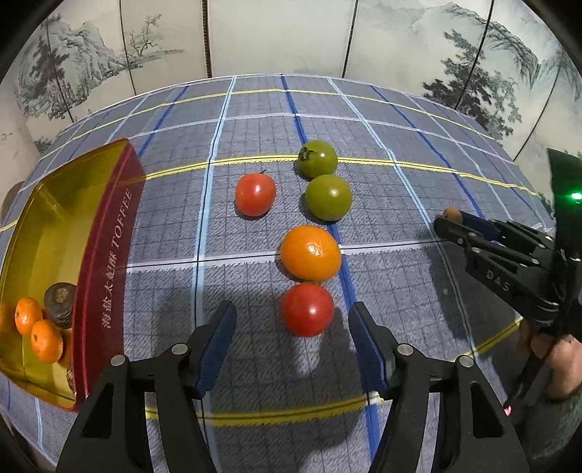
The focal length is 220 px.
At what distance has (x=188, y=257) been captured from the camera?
6.09 inches

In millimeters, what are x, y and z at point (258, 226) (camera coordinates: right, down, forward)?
(-26, -15, 173)

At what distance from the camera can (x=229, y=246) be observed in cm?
16.2

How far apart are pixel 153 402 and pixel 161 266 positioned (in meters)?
0.10

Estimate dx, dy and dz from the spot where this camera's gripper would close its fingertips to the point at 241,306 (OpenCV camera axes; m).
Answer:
(-0.032, 0.005, 0.009)

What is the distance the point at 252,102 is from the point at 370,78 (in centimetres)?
64.9

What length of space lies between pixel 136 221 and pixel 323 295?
0.17 meters

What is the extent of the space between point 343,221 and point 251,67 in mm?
773

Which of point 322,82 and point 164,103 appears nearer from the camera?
point 164,103

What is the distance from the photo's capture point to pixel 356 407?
0.11 meters

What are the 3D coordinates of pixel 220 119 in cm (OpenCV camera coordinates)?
(-9.9, -17.4, 26.2)

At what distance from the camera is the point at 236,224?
0.17m

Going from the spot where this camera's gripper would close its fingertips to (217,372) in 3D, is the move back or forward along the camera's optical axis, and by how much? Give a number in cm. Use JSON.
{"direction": "back", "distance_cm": 5.3}

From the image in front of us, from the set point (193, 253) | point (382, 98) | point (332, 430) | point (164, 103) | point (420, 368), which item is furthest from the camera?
point (382, 98)

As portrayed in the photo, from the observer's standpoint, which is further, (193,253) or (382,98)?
(382,98)

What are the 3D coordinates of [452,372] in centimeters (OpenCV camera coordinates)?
(6.2, 4.9, 5.9)

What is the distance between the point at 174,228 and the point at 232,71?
2.505ft

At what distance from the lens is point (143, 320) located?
4.96 inches

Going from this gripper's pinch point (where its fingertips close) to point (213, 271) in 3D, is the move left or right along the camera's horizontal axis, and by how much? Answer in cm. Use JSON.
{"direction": "left", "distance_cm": 5.5}

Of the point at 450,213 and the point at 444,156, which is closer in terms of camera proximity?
the point at 450,213

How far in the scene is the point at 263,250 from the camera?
0.531 feet

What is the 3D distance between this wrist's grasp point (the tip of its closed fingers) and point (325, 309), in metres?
0.02

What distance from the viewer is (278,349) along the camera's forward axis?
12.7 cm

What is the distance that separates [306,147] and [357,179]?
0.205 feet

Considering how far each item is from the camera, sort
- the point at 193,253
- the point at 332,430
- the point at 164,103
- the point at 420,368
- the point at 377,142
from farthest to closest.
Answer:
the point at 164,103 → the point at 377,142 → the point at 193,253 → the point at 332,430 → the point at 420,368

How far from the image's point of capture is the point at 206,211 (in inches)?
6.99

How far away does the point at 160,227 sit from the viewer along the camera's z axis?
6.55 inches
